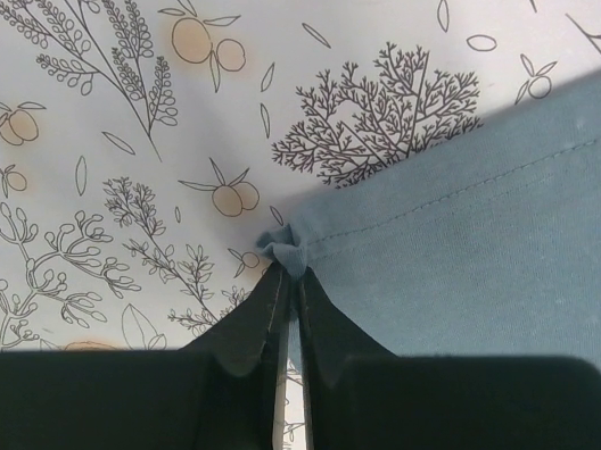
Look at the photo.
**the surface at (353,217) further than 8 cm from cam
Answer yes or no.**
yes

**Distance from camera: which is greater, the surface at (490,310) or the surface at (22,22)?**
surface at (490,310)

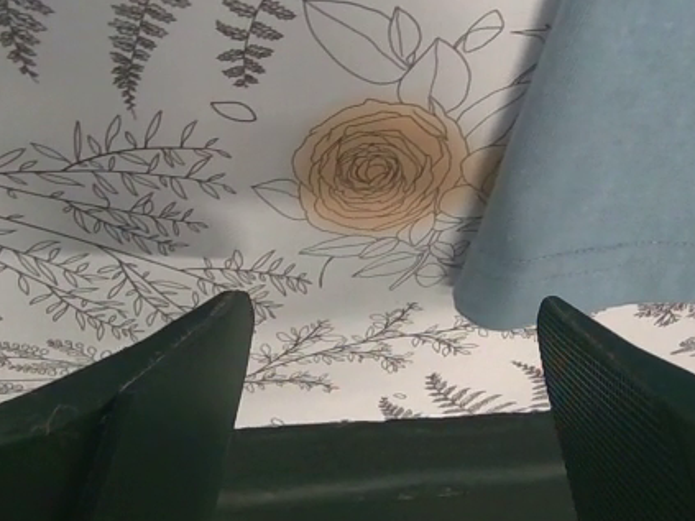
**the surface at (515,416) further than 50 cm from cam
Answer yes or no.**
no

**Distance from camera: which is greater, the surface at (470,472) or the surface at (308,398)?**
surface at (470,472)

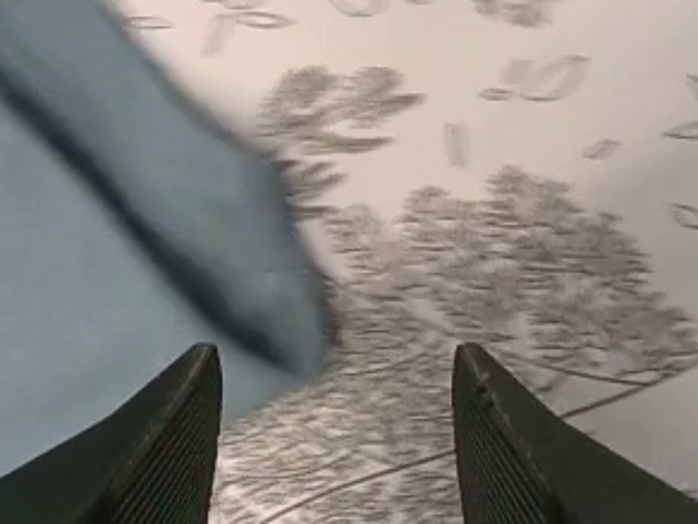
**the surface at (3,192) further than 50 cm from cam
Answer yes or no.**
no

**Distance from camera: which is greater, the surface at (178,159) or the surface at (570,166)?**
surface at (178,159)

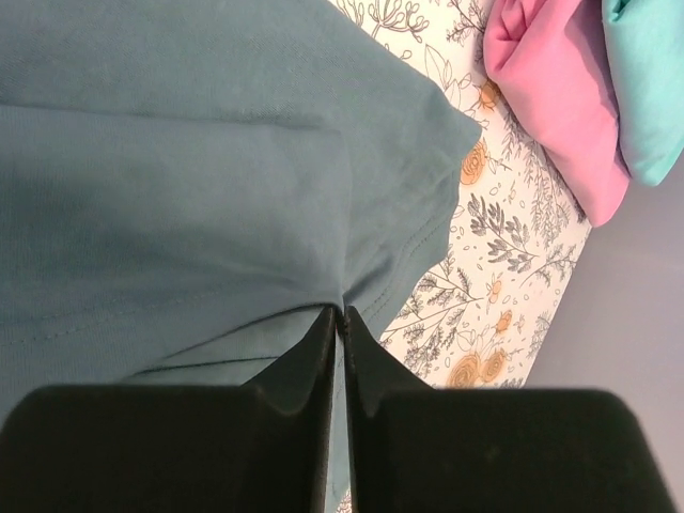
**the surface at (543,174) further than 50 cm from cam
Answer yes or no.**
no

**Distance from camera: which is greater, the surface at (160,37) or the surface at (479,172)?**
surface at (479,172)

